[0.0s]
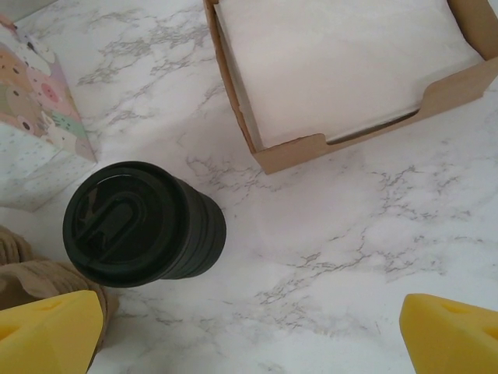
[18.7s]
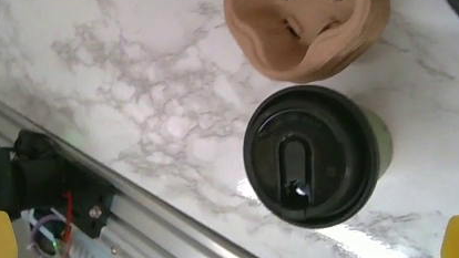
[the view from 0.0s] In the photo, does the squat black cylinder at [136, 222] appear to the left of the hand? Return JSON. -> {"result": true}
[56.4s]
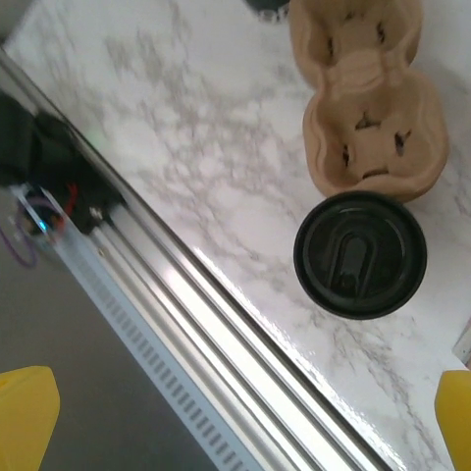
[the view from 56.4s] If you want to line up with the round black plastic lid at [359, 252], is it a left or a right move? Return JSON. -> {"result": "right"}
